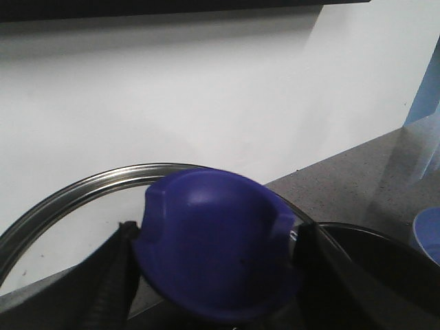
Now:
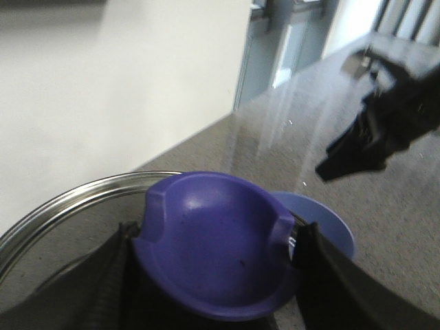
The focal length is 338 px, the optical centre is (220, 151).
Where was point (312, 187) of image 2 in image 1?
out of view
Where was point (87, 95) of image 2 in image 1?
[285, 93]
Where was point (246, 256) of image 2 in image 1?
moved
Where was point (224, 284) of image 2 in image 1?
moved
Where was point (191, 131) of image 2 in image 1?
[359, 140]
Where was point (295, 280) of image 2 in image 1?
on the gripper
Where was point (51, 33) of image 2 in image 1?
[273, 39]
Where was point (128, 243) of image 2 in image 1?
on the gripper
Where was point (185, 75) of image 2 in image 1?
[367, 83]
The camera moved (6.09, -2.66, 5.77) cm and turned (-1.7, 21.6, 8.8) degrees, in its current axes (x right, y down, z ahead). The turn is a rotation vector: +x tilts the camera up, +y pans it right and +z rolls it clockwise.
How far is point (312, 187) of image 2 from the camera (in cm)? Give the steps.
Same point in image 1: out of view, so can't triangulate
Depth ~ 61.8 cm
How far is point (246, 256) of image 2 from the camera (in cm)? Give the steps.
Same point in image 1: it moved, so can't triangulate
Depth ~ 11.8 cm
